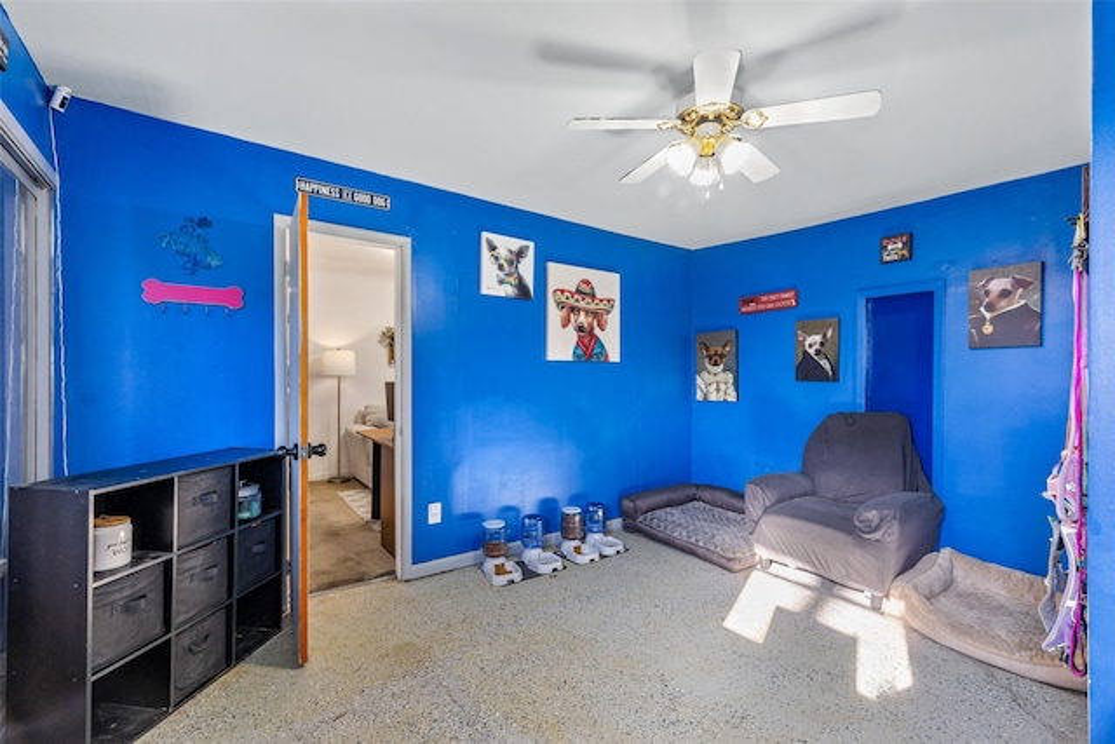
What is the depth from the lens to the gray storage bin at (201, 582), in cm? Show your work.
Edge pixels: (227, 539), (175, 626)
Actual size across the line of sight ~ 40.5 cm
Apparent size = sqrt((227 - 175)**2 + (626 - 539)**2) = 101 px
Focal length ~ 480 px
Distance from the camera = focal length * actual size / apparent size = 480 * 40.5 / 101 = 192.5 cm
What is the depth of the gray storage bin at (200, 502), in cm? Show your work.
Edge pixels: (231, 467), (177, 547)
Actual size across the line of sight ~ 38.8 cm
Apparent size = sqrt((231 - 177)**2 + (547 - 467)**2) = 97 px
Distance from the camera = focal length * actual size / apparent size = 480 * 38.8 / 97 = 192.0 cm
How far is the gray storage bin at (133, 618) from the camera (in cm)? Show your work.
Edge pixels: (163, 564), (93, 672)
Actual size across the line of sight ~ 44.0 cm
Apparent size = sqrt((163 - 93)**2 + (672 - 564)**2) = 129 px
Distance from the camera = focal length * actual size / apparent size = 480 * 44.0 / 129 = 163.7 cm
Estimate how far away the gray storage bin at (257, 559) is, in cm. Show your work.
Edge pixels: (274, 517), (237, 592)
Actual size across the line of sight ~ 38.9 cm
Apparent size = sqrt((274 - 237)**2 + (592 - 517)**2) = 84 px
Distance from the camera = focal length * actual size / apparent size = 480 * 38.9 / 84 = 222.3 cm
